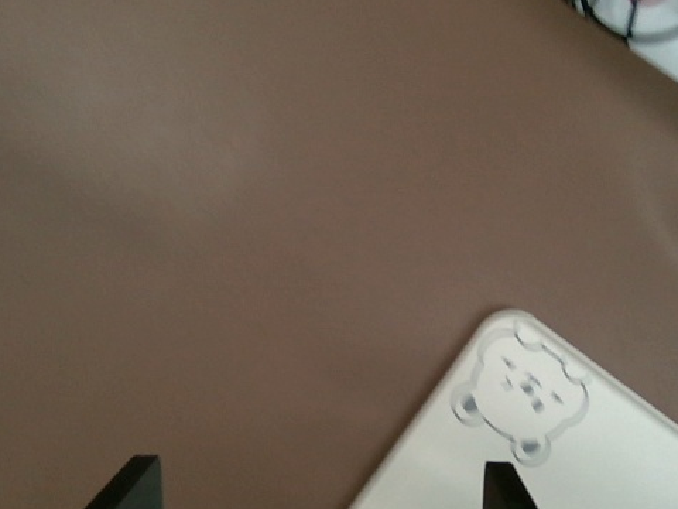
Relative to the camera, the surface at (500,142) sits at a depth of 19.0in.
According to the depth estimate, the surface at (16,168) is 17.9in from the camera.
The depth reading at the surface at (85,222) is 18.1in.
